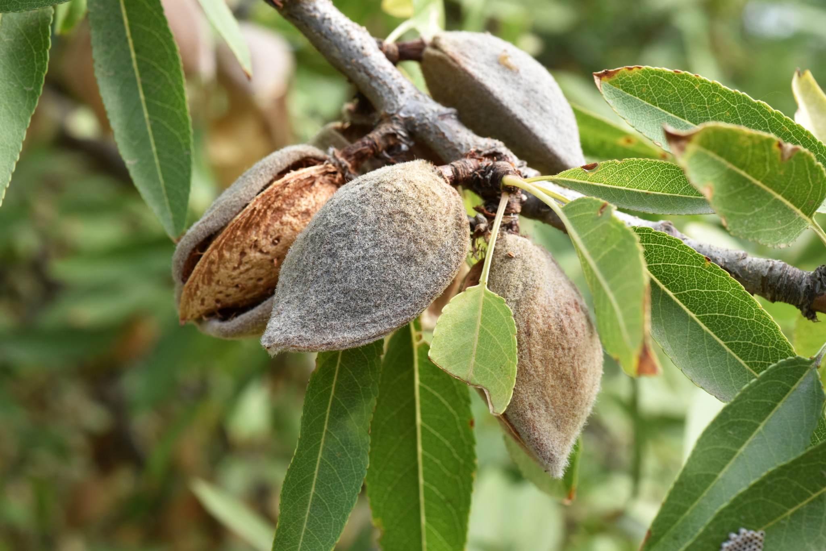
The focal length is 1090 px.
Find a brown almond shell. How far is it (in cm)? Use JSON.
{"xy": [254, 228], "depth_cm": 18.5}
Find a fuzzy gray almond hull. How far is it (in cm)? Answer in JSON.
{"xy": [546, 351], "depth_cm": 17.1}
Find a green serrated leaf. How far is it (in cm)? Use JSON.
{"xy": [613, 281], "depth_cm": 14.8}
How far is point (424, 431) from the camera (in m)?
0.20
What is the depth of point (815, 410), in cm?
16.4
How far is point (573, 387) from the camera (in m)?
0.17
